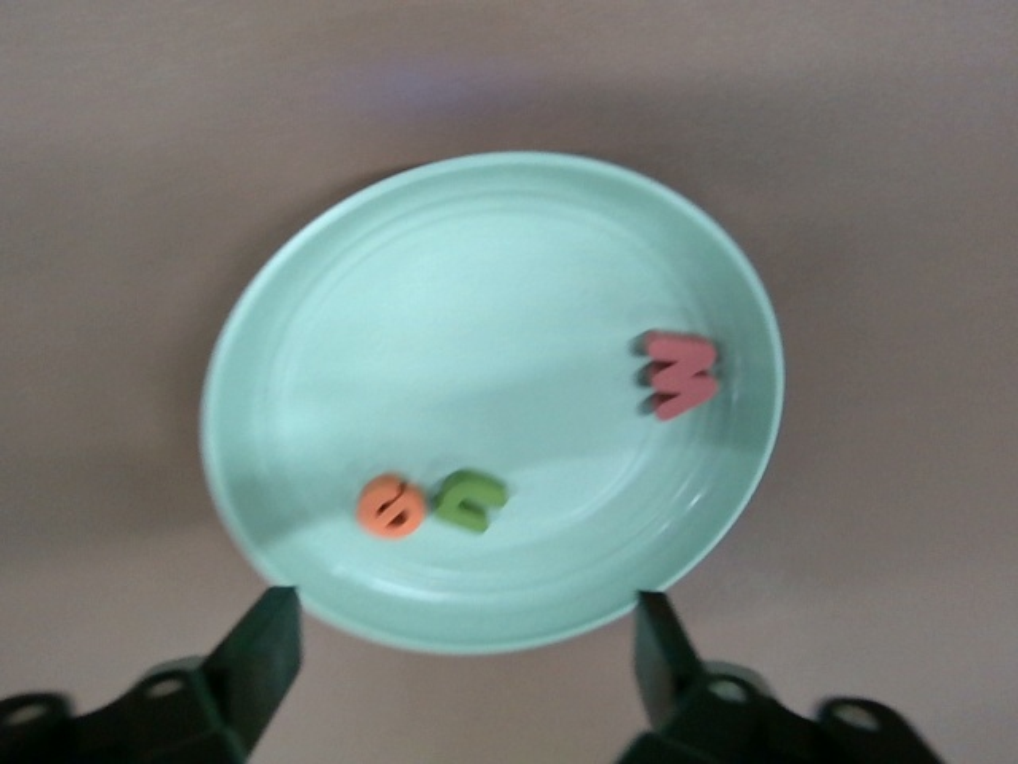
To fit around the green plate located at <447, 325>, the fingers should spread 194 mm.
